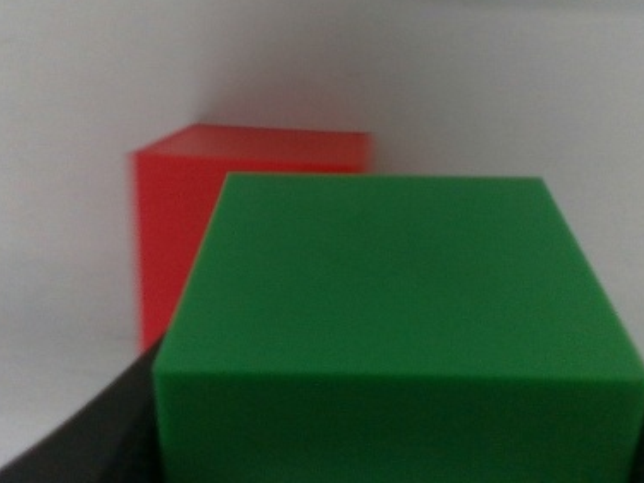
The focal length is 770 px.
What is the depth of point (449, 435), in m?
0.079
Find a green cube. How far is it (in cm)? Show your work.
Location: (398, 316)
Edges: (170, 327), (622, 327)
Size in the image = 622 − 170 = 452 px
True size ≈ 5.1 cm
Depth = focal length × true size / size in the image = 770 × 5.1 / 452 = 8.7 cm
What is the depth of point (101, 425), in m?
0.086
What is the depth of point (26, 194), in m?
0.216
